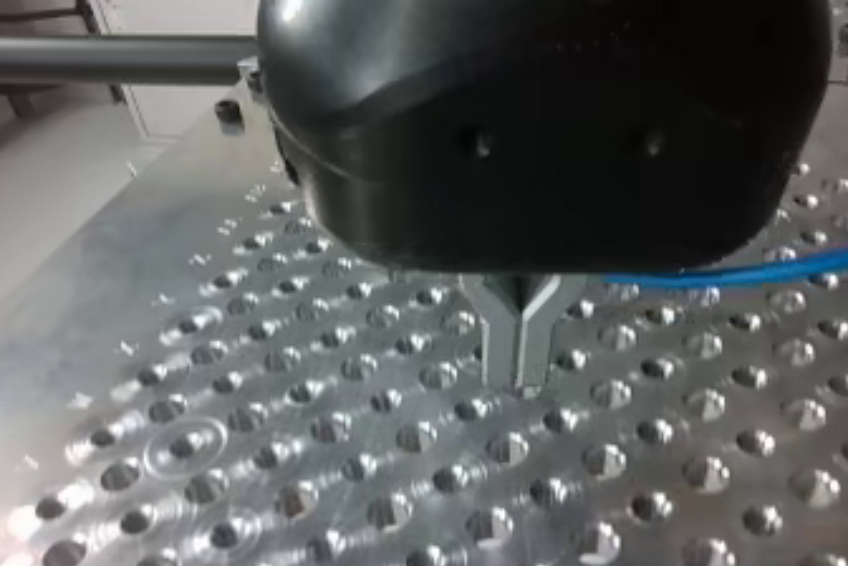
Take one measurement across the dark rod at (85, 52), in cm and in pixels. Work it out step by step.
Physical size: about 2.7 cm
Endpoints: (85, 36), (85, 82)
Apparent size = 82 - 36 = 46 px
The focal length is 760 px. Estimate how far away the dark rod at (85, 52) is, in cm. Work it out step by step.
Distance = focal length * physical size / apparent size = 760 * 2.7 / 46 = 44.6 cm
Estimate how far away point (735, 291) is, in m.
0.192
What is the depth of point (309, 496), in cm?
15.6
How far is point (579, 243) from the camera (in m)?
0.089
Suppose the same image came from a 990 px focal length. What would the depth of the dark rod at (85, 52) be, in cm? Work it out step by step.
Distance = focal length * physical size / apparent size = 990 * 2.7 / 46 = 58.1 cm
